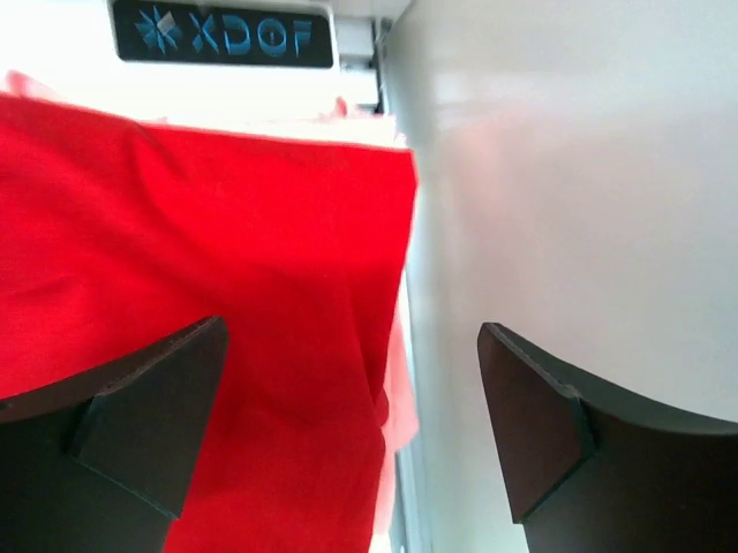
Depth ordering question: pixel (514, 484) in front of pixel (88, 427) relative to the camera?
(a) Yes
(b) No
b

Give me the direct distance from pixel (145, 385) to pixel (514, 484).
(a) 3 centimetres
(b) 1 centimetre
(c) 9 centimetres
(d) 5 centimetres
c

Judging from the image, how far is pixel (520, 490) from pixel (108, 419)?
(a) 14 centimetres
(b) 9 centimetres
b

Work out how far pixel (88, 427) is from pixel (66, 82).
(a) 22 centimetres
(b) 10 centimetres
a

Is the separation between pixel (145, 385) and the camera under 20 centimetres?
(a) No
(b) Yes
b

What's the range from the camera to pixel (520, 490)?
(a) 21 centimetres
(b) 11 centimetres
b

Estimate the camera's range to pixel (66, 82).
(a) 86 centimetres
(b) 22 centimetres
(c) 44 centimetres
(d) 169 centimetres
b

